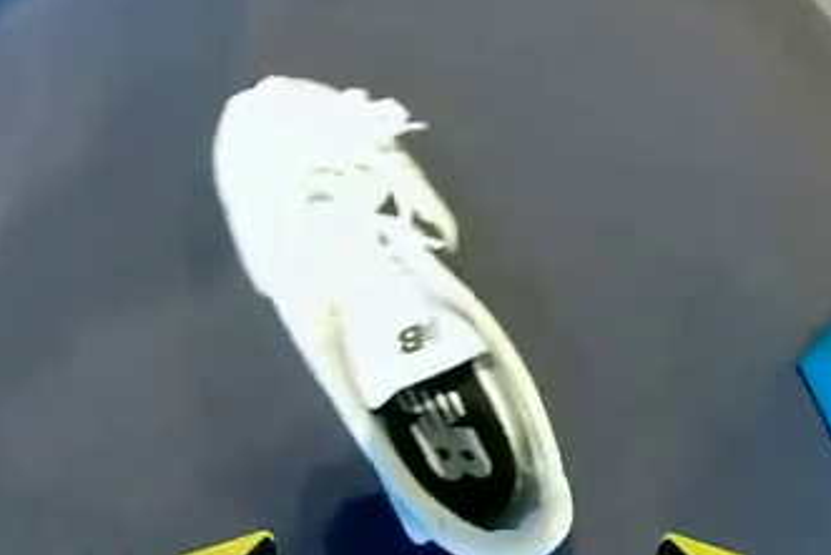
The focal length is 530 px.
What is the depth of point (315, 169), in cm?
22.9
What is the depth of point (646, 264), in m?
0.319
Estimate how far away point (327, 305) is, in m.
0.207
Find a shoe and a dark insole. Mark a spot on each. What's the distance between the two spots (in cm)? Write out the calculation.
Shoe: at (342, 229), depth ≈ 21.8 cm
Dark insole: at (443, 423), depth ≈ 26.1 cm
Gap in the image plane ≈ 9.7 cm
Depth gap = 26.1 - 21.8 = 4.3 cm
Distance = √(gap in the image plane² + depth gap²) = √(9.7² + 4.3²) = 10.6 cm
